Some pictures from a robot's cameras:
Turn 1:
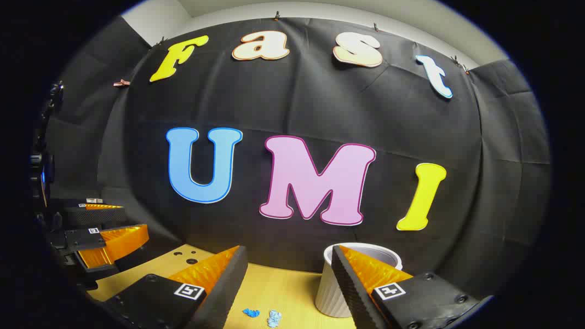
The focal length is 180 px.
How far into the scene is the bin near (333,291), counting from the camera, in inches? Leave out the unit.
12.6
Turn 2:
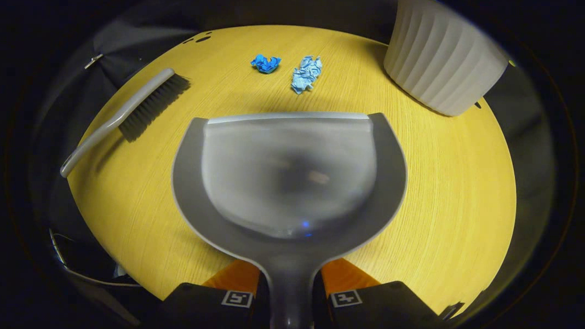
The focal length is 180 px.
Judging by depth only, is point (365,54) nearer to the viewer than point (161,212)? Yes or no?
No
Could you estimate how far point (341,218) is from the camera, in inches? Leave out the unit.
5.6
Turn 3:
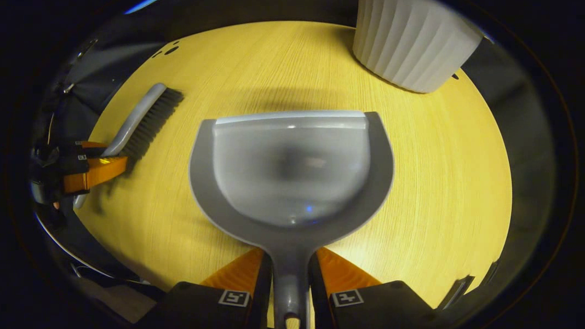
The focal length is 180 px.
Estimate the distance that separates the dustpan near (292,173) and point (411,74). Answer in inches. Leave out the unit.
8.4
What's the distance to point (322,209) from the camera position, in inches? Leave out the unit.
6.1
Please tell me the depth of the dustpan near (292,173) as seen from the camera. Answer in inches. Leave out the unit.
6.6
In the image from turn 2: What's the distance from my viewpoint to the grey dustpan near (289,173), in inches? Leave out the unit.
6.3
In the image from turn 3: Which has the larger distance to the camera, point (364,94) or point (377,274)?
point (364,94)
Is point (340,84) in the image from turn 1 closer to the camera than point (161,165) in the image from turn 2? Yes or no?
No
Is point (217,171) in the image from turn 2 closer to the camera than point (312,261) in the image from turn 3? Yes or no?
No
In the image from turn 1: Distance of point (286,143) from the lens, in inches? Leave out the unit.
22.1
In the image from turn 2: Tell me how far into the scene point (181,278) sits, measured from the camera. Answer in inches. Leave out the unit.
4.7
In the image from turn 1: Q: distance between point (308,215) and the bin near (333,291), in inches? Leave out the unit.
12.0
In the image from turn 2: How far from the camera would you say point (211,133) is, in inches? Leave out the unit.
6.7
